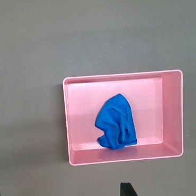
[INFO] the blue cloth trash at 115,123_width: 4.6 inches.
